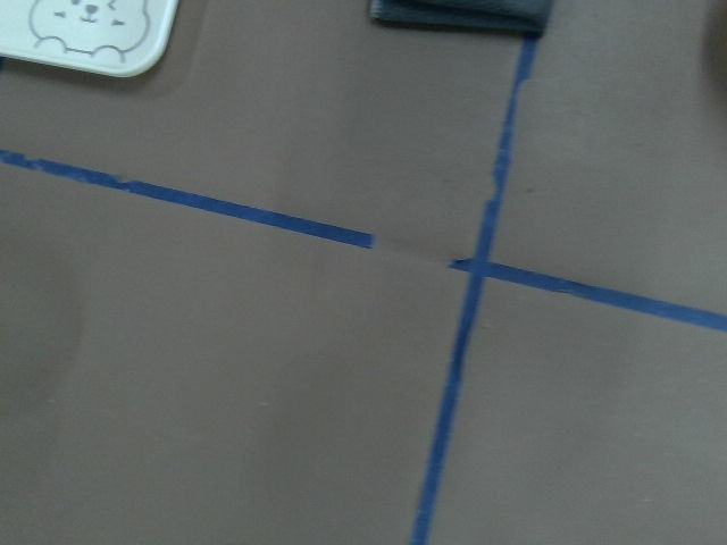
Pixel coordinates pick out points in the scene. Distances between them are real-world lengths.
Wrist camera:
Operator: What is the distance between the point at [216, 497] and the point at [600, 201], measured point to point?
Robot: It's about 0.319 metres.
Operator: what is distance of the point at [428, 304] to the camera
Robot: Looks like 0.344 metres.
Operator: Work out how far the point at [264, 80] is from the camera's viewpoint.
Robot: I'd say 0.380 metres.
Operator: If I'm looking through this camera, how far away is the point at [436, 328]?
Robot: 0.342 metres or so.
Operator: Tell me how far into the scene the point at [304, 484] sits, measured from the camera.
Robot: 0.345 metres.
Operator: Checking: how far is the point at [304, 484] from the point at [436, 328]?
Robot: 0.134 metres or so.
Operator: depth of the point at [116, 512]
Robot: About 0.363 metres from the camera.
Operator: Depth reading at the point at [600, 201]?
Robot: About 0.334 metres.
